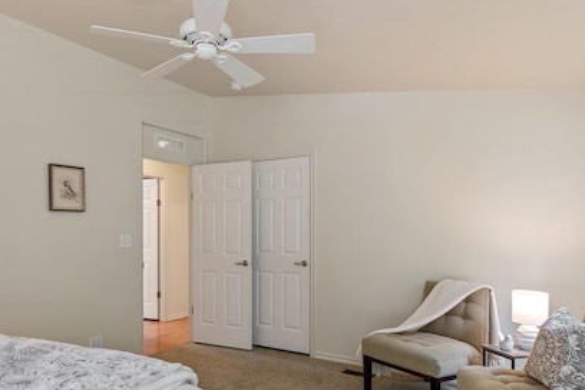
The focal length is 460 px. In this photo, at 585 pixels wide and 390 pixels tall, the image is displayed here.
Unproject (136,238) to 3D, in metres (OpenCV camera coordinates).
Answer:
(-1.39, 0.39, 3.97)

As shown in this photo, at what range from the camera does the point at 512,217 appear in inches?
153

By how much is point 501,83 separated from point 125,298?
11.7 ft

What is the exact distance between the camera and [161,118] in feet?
14.1

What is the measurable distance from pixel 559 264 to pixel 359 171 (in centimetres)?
178

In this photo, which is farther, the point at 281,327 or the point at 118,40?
the point at 281,327

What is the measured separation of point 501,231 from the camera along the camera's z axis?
154 inches

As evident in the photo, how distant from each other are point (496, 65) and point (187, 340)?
389 cm

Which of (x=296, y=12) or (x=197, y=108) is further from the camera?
(x=197, y=108)

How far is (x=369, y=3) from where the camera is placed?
8.71ft

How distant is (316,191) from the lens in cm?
449

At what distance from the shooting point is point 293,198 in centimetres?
459

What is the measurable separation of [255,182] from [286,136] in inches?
22.3

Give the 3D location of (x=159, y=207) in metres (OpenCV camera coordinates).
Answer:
(-1.75, 0.17, 5.90)

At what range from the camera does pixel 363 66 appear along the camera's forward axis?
3646 millimetres

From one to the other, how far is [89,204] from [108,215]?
7.9 inches

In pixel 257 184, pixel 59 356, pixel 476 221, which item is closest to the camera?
pixel 59 356

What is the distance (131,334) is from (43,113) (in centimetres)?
193

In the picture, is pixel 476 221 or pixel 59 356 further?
pixel 476 221

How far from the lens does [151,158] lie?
427 cm

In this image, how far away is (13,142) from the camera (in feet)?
9.96

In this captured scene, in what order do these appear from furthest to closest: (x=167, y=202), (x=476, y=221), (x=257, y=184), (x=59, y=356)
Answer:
1. (x=167, y=202)
2. (x=257, y=184)
3. (x=476, y=221)
4. (x=59, y=356)

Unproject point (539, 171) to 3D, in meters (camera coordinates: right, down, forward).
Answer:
(1.97, -0.18, 3.86)
